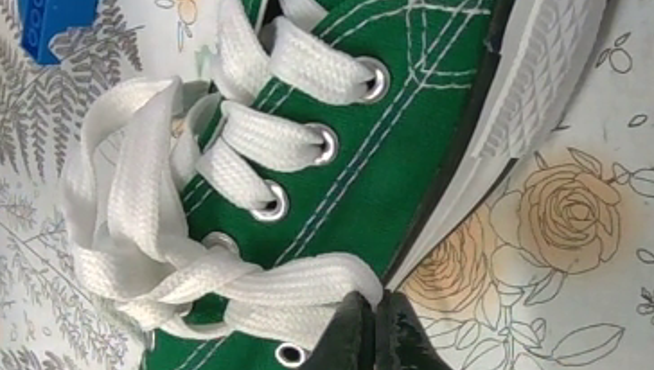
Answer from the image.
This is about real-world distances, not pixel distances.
distance from the point at (x=87, y=63) to the point at (x=40, y=202) is roughly 3 in
Of the two, the point at (x=40, y=202) and the point at (x=124, y=236), the one nearest the camera is the point at (x=124, y=236).
The camera is separated from the point at (x=304, y=211) by 7 in.
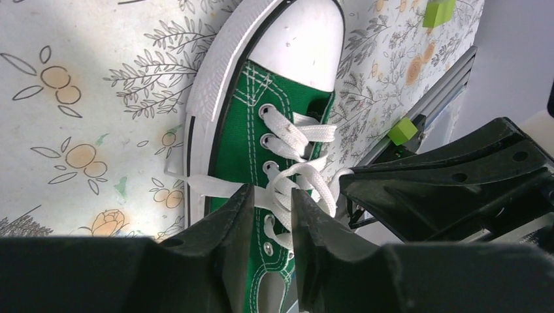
distance from the point at (x=144, y=115) to the point at (x=379, y=21) is roughly 9 in
Of the two, the point at (x=144, y=115) and the point at (x=379, y=21), the one nearest the camera is the point at (x=144, y=115).
The camera is separated from the point at (x=121, y=175) by 6 in.
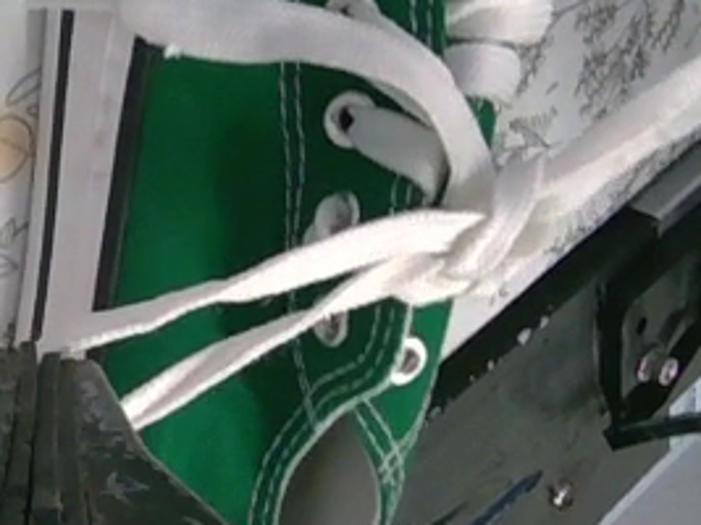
distance from the point at (x=358, y=513) to the point at (x=576, y=77) is roughly 6 in
Of the two, the point at (x=85, y=523) and the point at (x=615, y=187), the one nearest the camera is the point at (x=85, y=523).
The camera is separated from the point at (x=576, y=77) by 13 in.
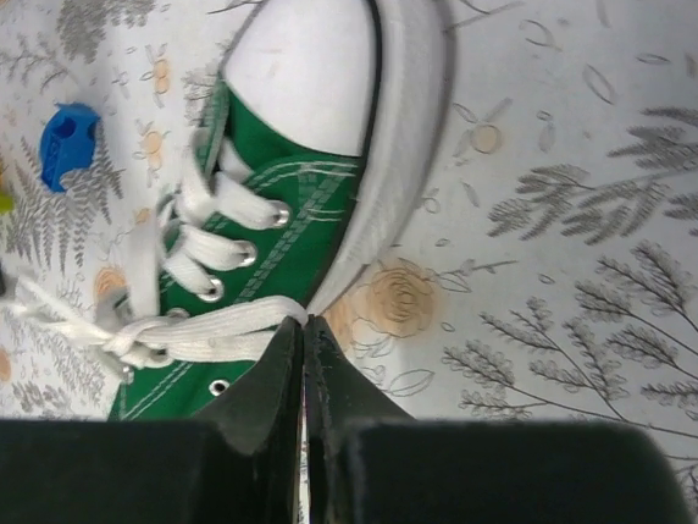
distance from the point at (x=604, y=337) to the point at (x=16, y=145) is roughly 15 in
Of the two, the point at (x=16, y=145) and the point at (x=531, y=93), the one nearest the camera is the point at (x=531, y=93).
The camera is separated from the point at (x=518, y=385) by 7 in.
